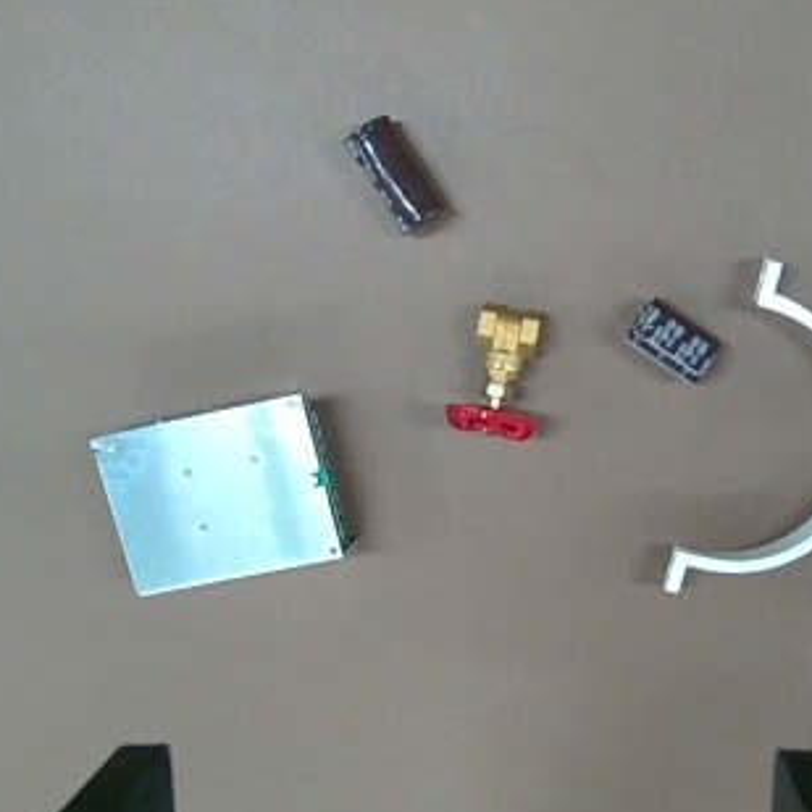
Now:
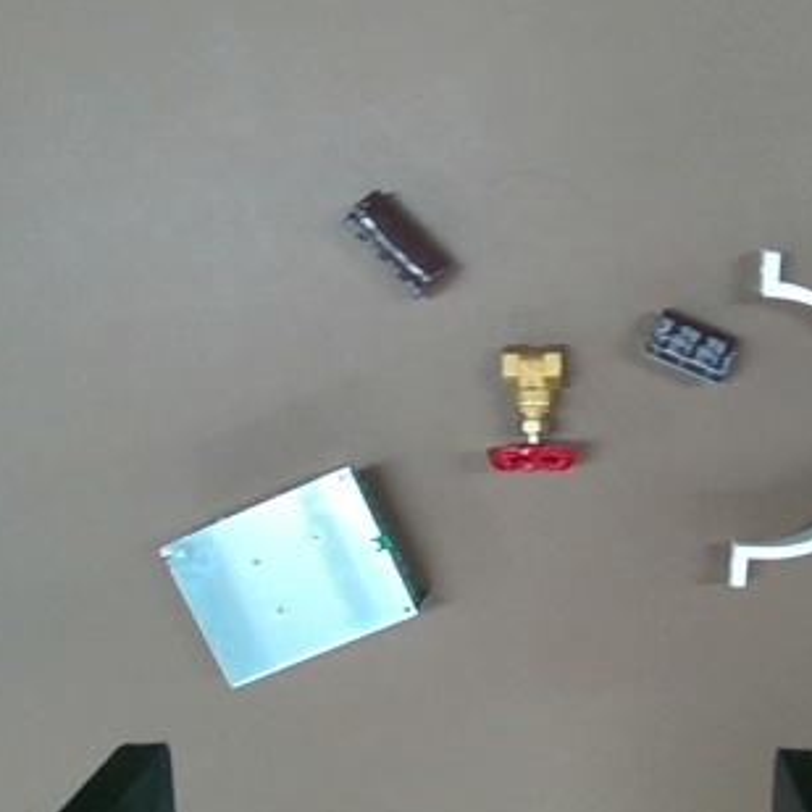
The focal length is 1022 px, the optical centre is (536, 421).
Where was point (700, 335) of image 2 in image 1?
[685, 331]
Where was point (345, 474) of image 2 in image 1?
[296, 401]
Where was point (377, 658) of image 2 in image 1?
[293, 594]
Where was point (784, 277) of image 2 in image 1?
[781, 290]
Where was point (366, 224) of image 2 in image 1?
[366, 149]
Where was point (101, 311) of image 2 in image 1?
[75, 183]
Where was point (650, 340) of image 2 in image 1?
[633, 326]
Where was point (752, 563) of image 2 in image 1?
[690, 571]
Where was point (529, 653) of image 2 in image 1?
[448, 617]
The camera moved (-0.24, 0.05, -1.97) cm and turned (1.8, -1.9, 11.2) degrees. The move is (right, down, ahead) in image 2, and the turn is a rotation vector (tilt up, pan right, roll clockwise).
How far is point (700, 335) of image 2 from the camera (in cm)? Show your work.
In image 1: (685, 331)
Lens distortion: small
Corrected for the turn = (685, 331) rotated by (-1.8, 1.9, -11.2) degrees = (702, 332)
Parallax in y = 332 - 335 = -3 px, too small to triangulate
Depth: about 58.1 cm
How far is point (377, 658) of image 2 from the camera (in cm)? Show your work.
In image 1: (293, 594)
Lens distortion: small
Corrected for the turn = (293, 594) rotated by (-1.8, 1.9, -11.2) degrees = (368, 666)
Parallax in x = 368 - 377 = -9 px, too small to triangulate
Depth: about 65.6 cm
